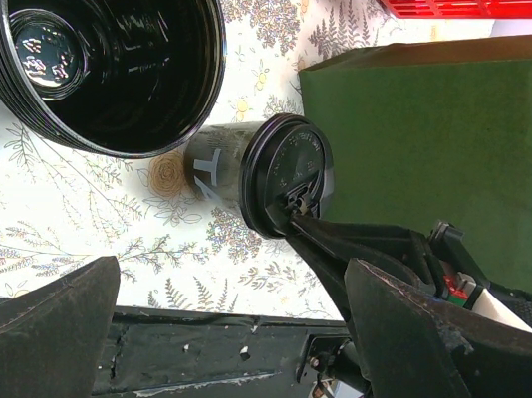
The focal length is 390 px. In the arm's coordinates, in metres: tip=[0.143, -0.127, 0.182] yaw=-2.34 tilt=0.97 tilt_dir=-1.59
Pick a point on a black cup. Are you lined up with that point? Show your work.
Black cup: at (108, 66)
Where the gripper would land if lowered straight down: (54, 200)
Offset right in the image ≈ 0.018 m
Offset up in the image ≈ 0.082 m
Image right, in the arm's axes = (cos(yaw), sin(yaw)) = (cos(-2.34), sin(-2.34)) = (-0.696, -0.718)
Image up, in the arm's axes = (-sin(yaw), cos(yaw)) = (0.718, -0.696)
Move = offset right * image right + offset up * image up = 0.018 * (-0.696, -0.718) + 0.082 * (0.718, -0.696) = (0.046, -0.070) m
Goal = tip + move = (0.143, -0.127) + (0.046, -0.070) = (0.189, -0.197) m
Length of the move = sqrt(0.046^2 + (-0.070)^2) = 0.084 m
Lined up (within 0.02 m)? 0.084 >= 0.02, so no
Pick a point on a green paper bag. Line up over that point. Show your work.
Green paper bag: at (444, 130)
Where the gripper would land if lowered straight down: (54, 200)
Offset right in the image ≈ 0.253 m
Offset up in the image ≈ 0.043 m
Image right, in the arm's axes = (cos(yaw), sin(yaw)) = (cos(-2.34), sin(-2.34)) = (-0.696, -0.718)
Image up, in the arm's axes = (-sin(yaw), cos(yaw)) = (0.718, -0.696)
Move = offset right * image right + offset up * image up = 0.253 * (-0.696, -0.718) + 0.043 * (0.718, -0.696) = (-0.145, -0.212) m
Goal = tip + move = (0.143, -0.127) + (-0.145, -0.212) = (-0.002, -0.339) m
Length of the move = sqrt((-0.145)^2 + (-0.212)^2) = 0.257 m
Lined up before moving (within 0.02 m)? 0.257 >= 0.02, so no
